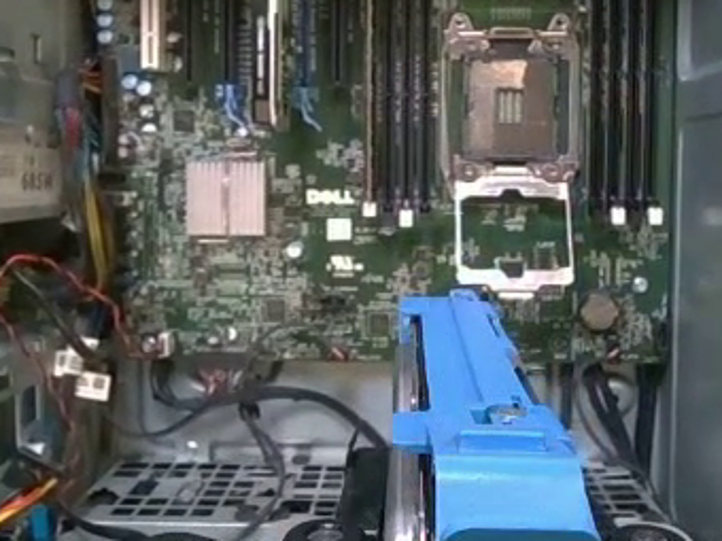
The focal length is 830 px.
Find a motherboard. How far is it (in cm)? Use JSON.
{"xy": [389, 51], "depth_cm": 46.1}
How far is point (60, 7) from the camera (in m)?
0.432
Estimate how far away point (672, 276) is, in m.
0.469
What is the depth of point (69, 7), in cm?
44.3
